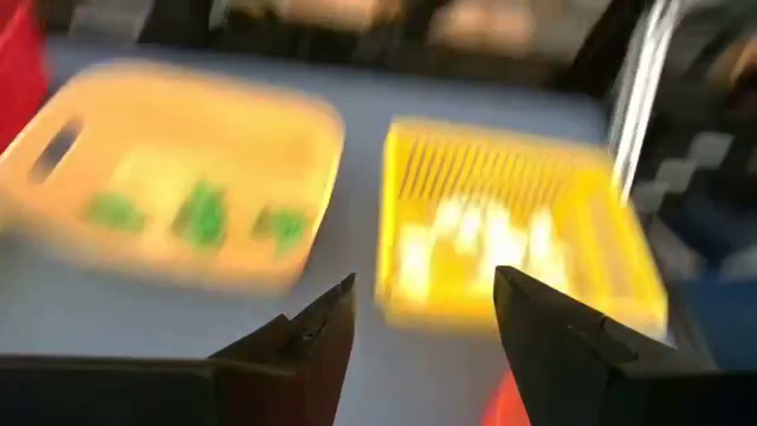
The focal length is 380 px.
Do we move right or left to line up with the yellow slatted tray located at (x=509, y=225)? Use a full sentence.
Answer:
From the hand's current position, the yellow slatted tray located at (x=509, y=225) is to the right.
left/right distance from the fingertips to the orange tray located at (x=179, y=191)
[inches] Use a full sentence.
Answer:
The left/right displacement of the orange tray located at (x=179, y=191) relative to the tool tip is 5.7 in to the left.
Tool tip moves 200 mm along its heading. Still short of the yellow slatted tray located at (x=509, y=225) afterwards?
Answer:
nope
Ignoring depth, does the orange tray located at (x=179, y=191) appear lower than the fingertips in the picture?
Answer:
Nope.
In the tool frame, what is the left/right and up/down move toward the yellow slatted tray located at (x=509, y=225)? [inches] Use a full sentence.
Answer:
To line the gripper up with the yellow slatted tray located at (x=509, y=225) in its own frame, it should move 3.3 in to the right and 1.8 in down.
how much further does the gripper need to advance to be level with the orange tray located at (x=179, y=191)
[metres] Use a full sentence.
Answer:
Counting only the direction the gripper points, the orange tray located at (x=179, y=191) is ahead of the jaw tips by 0.144 m.
